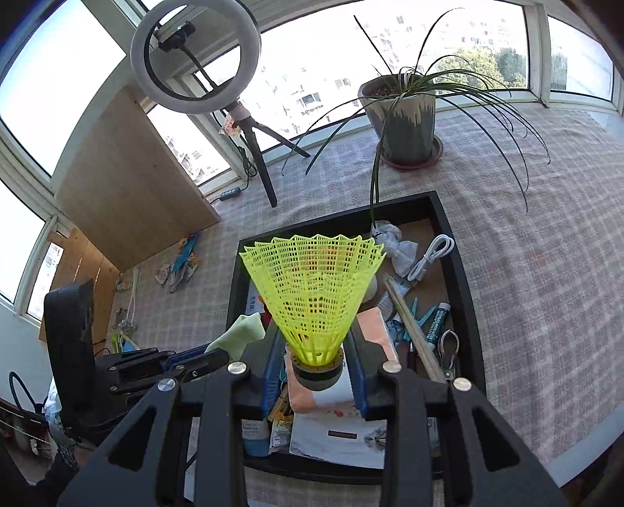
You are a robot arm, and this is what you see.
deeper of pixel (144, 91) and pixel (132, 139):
Pixel (132, 139)
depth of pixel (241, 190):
22 inches
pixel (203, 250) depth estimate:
20 inches
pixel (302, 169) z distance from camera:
20 inches
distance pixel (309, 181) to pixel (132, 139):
16 inches
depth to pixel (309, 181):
19 inches
